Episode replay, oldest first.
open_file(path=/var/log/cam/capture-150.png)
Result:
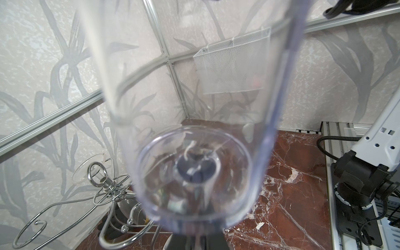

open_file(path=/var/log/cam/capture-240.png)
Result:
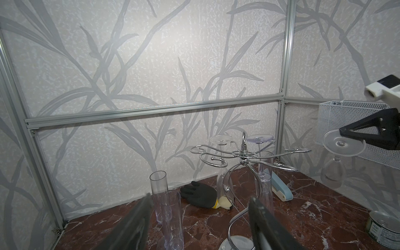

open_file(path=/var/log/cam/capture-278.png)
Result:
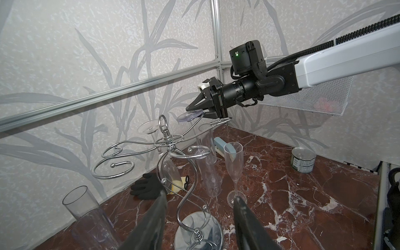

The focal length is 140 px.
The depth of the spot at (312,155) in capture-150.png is 20.0 inches.
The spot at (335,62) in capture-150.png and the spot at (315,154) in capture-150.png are 11.9 inches apart.
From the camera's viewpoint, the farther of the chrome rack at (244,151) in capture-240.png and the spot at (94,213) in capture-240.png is the spot at (94,213) in capture-240.png.
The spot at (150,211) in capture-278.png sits 3.1 inches from the camera.
